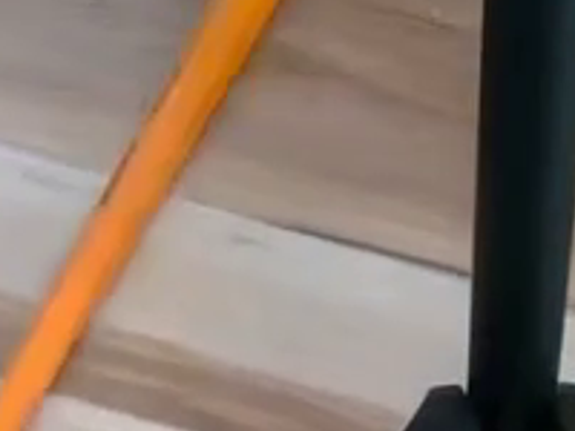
Query: Is the point at <521, 262> nearer the camera than the point at <372, 328>, or is it the reverse?
Result: The point at <521, 262>.
Query: I want to know how far the point at <30, 245> is from the camera.
Result: 0.157 meters.
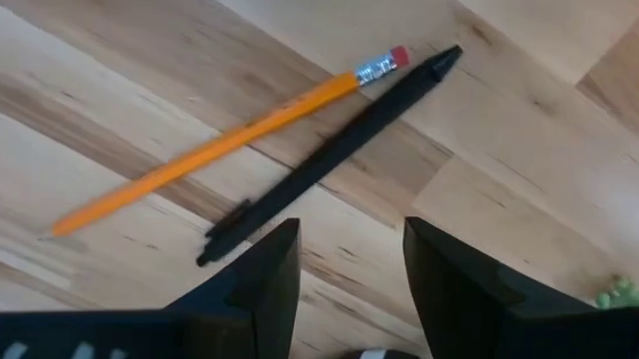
Query: Is the point at <73, 170> nearer the camera than the point at <407, 114>, or is it the reverse?
Result: The point at <407, 114>.
Query: I want to know how far the point at <63, 298> is from the camera.
Result: 0.205 meters.
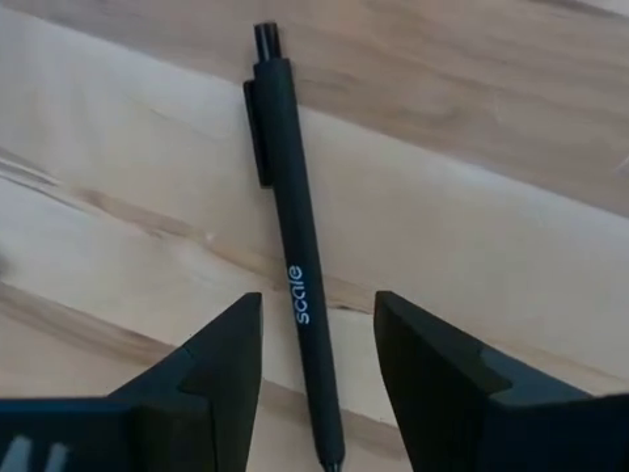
Query: Is the point at <296, 344> nearer the camera than the point at <447, 36>, or is it the reverse?
Result: The point at <447, 36>.
Query: I want to know how far the point at <15, 232> is from the camera.
Result: 0.133 meters.
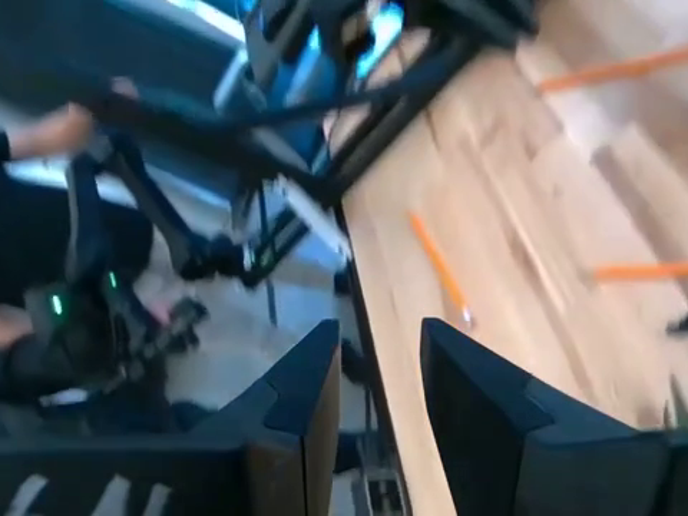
Query: Is the point at <561, 109> nearer the camera than the point at <393, 370>, or is it the reverse?
Result: The point at <561, 109>.
Query: I want to know how far the point at <602, 68> is from the camera.
Result: 0.428 meters.
